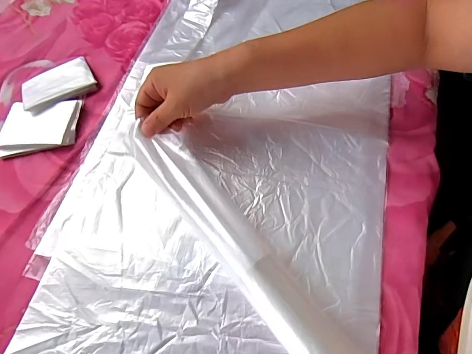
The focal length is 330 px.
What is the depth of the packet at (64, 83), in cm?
41.8
